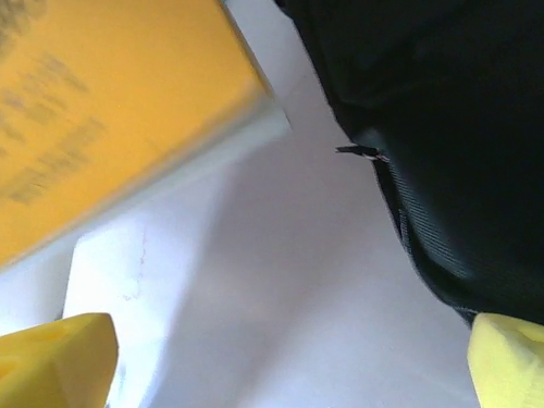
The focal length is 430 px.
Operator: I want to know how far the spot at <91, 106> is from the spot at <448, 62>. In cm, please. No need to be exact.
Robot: Approx. 17 centimetres.
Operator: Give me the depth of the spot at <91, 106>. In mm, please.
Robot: Approx. 115 millimetres.
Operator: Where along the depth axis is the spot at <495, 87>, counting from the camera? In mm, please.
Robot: Approx. 194 millimetres.
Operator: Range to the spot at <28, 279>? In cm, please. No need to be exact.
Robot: Approx. 65 centimetres.
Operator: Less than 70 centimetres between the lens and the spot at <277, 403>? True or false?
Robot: True.
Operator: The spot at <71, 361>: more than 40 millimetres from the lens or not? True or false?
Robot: True.
